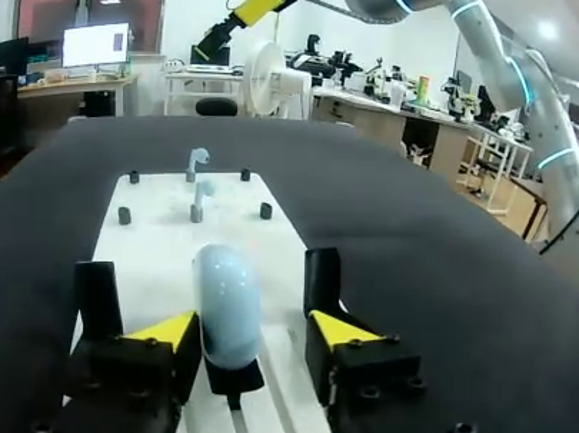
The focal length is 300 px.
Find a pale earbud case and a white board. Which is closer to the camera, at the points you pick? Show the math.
Pale earbud case: pixel (228, 300), depth ≈ 10.0 cm
White board: pixel (155, 226), depth ≈ 23.3 cm
Comparison: 10.0 < 23.3
Closer to the camera: pale earbud case
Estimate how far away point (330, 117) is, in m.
1.759
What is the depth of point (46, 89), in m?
1.525
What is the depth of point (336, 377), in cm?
7.0
